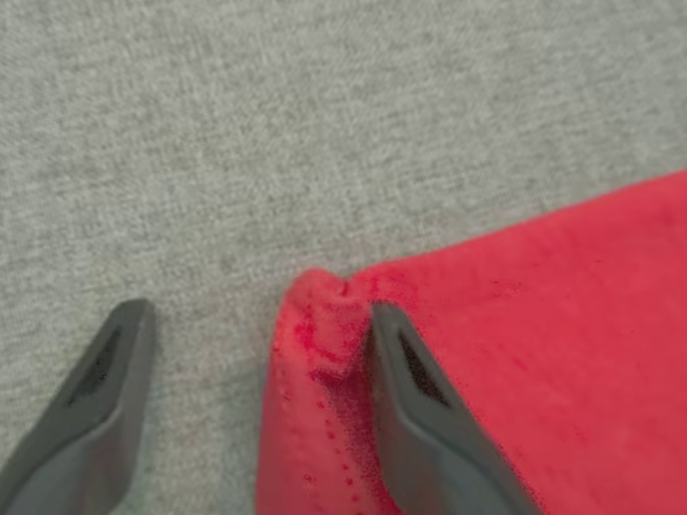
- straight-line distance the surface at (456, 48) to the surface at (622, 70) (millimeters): 29
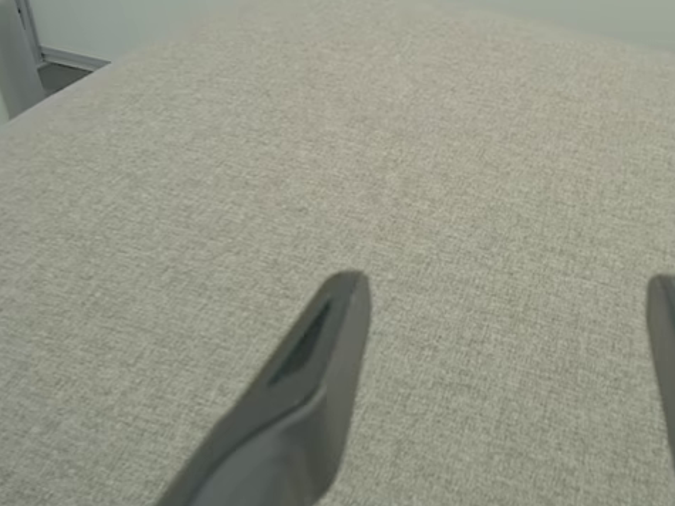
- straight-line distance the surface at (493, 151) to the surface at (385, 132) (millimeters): 53
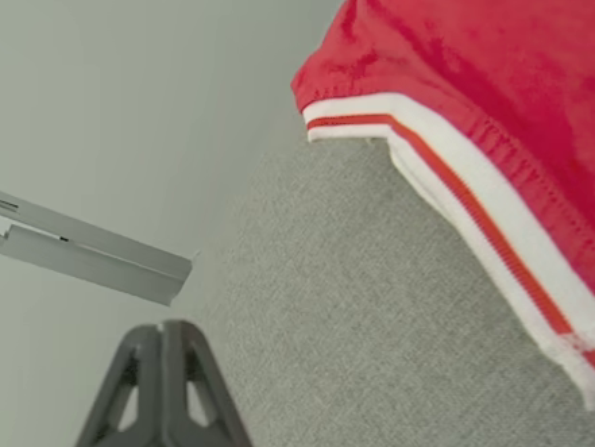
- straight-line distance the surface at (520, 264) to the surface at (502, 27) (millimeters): 63
